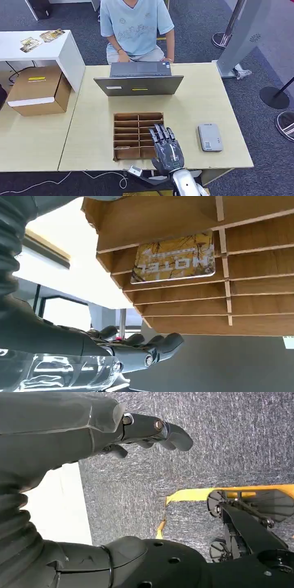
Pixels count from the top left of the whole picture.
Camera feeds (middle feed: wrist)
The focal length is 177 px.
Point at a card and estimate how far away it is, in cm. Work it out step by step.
Location: (175, 257)
Opposite edges: (134, 261), (214, 253)
Span in pixels = sqrt((214 - 134)**2 + (261 - 253)**2) = 80 px
Physical span ~ 5.2 cm
Distance = focal length * physical span / span in pixels = 177 * 5.2 / 80 = 11.5 cm
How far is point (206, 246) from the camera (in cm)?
10.7
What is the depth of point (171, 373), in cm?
32.1
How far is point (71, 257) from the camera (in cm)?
32.9
